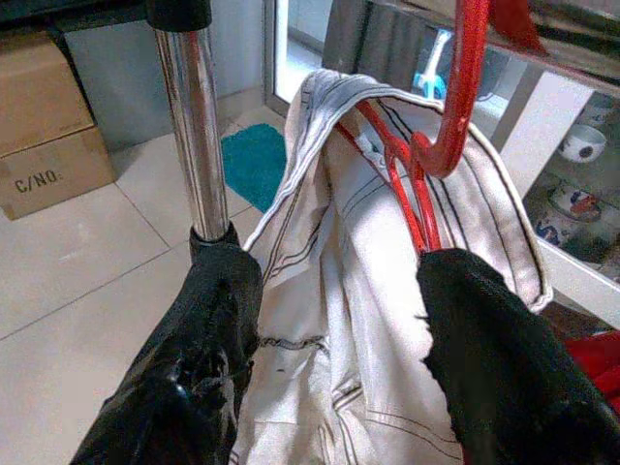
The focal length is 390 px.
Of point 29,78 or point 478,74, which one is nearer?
point 478,74

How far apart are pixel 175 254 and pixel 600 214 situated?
3.000 feet

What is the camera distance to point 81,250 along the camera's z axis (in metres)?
1.016

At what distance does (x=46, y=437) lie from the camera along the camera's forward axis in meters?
0.767

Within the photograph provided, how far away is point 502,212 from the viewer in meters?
0.154

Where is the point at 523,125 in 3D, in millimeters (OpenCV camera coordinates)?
(287, -140, 527)

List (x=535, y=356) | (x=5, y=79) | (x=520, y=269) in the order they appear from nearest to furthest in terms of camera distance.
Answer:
(x=535, y=356)
(x=520, y=269)
(x=5, y=79)

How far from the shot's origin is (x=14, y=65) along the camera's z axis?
2.892 feet

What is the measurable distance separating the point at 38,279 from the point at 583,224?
117.0 cm

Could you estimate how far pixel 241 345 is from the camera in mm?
78

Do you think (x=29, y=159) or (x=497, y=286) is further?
(x=29, y=159)

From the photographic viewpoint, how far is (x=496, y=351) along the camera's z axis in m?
0.067

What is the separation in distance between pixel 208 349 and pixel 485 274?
0.057 metres

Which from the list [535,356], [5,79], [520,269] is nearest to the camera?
[535,356]

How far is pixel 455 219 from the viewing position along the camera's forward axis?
0.156 m

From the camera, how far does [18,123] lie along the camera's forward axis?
3.052 feet

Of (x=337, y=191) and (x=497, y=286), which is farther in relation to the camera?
(x=337, y=191)

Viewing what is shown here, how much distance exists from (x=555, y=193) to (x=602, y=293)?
0.546 ft

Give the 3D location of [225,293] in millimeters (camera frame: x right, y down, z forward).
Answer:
(-17, 12, 75)

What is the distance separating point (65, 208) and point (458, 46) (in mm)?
1261

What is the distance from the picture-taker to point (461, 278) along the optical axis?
0.082m

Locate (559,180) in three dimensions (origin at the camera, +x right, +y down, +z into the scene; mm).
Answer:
(386, -75, 605)

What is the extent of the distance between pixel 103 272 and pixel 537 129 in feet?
3.199
